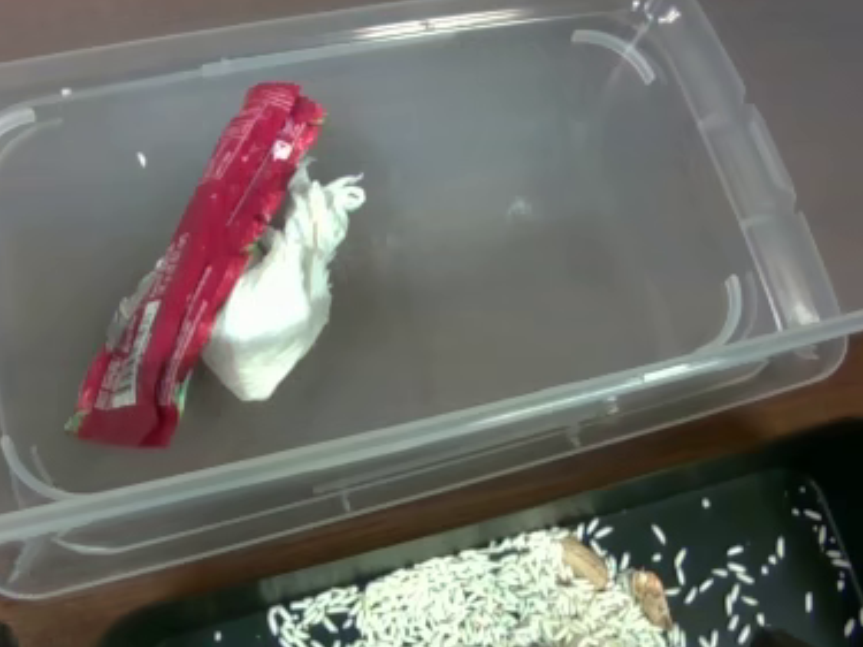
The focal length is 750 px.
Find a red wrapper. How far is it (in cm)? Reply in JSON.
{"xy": [134, 390], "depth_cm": 20.6}
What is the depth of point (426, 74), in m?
0.295
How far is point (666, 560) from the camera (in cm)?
25.5
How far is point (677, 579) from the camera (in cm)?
25.3
